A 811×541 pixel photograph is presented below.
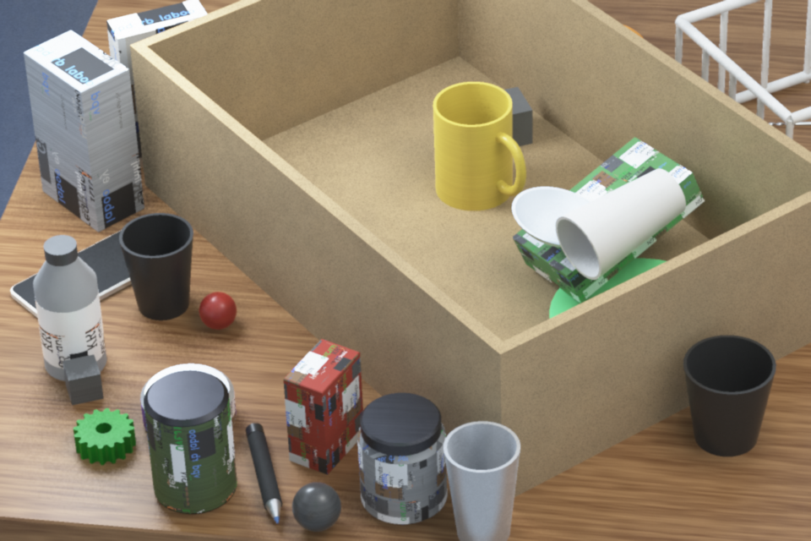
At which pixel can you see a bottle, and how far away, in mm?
(68, 307), 2569 mm

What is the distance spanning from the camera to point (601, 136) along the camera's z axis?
9.349 feet

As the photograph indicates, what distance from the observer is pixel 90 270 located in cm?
258.7

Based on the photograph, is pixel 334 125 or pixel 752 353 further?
pixel 334 125

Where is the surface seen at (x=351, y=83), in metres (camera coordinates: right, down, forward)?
(-0.057, -0.196, 2.950)

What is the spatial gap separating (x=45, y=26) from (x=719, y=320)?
2.052m

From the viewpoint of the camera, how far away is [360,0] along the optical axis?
9.510 ft

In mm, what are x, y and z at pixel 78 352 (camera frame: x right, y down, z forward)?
(-302, 76, 2604)

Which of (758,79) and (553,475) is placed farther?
(758,79)

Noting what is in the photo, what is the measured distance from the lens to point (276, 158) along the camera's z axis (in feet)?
8.536

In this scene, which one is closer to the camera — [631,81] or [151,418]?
[151,418]

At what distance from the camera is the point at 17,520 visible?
2.479 m

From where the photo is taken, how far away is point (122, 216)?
2816mm

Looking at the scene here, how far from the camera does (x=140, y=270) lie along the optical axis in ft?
8.685

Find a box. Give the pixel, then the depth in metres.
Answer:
(323, 406), 2.461 metres

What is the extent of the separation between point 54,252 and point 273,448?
266 millimetres

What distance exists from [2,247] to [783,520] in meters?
0.840

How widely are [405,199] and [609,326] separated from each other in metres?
0.442

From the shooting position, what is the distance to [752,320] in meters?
2.561
